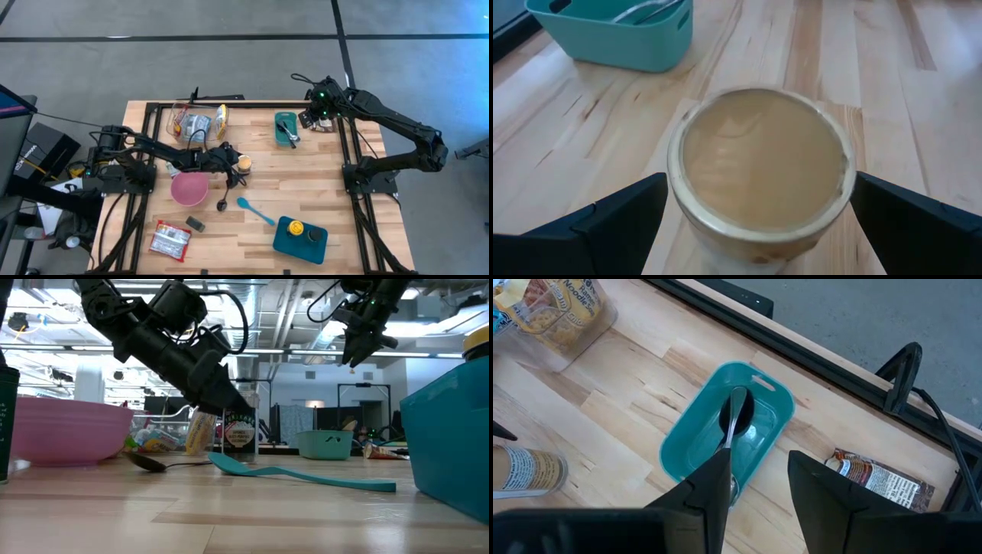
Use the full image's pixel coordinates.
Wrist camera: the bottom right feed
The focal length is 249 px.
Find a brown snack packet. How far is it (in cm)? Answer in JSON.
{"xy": [879, 479], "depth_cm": 29.7}
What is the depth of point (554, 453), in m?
0.349
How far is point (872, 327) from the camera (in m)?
1.283
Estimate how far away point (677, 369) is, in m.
0.366
